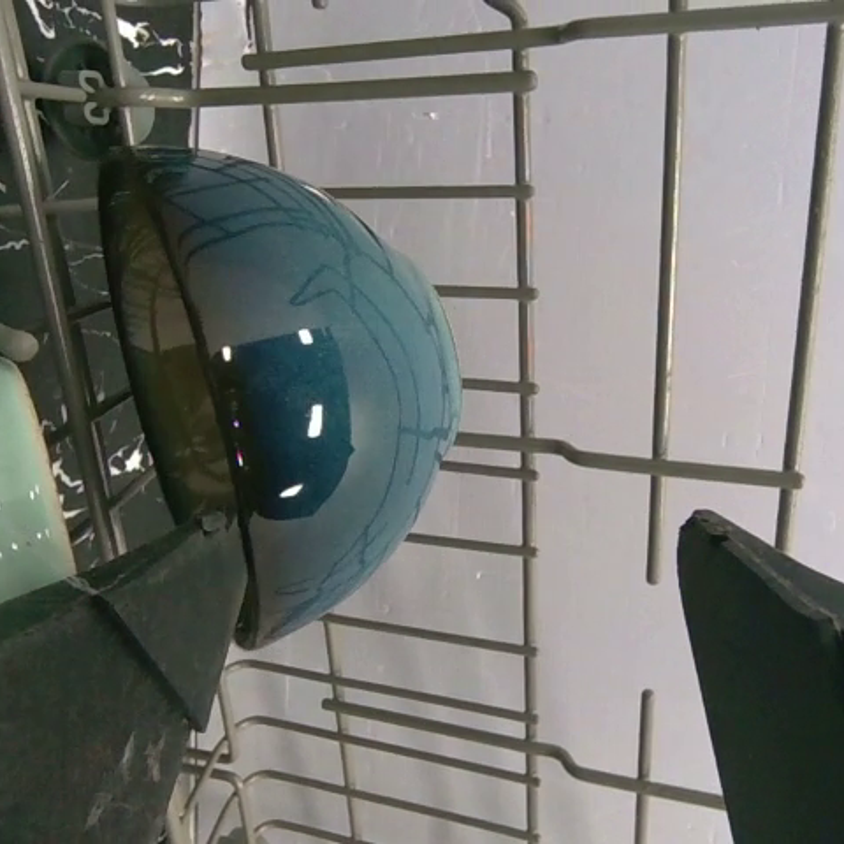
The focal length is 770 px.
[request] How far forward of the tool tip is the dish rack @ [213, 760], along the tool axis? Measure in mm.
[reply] 23 millimeters
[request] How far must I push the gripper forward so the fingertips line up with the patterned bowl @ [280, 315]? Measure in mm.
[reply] 19 millimeters
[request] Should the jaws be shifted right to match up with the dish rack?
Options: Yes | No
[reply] No
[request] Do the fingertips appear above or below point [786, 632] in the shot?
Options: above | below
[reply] above
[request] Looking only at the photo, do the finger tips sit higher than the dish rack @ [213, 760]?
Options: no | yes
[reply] yes
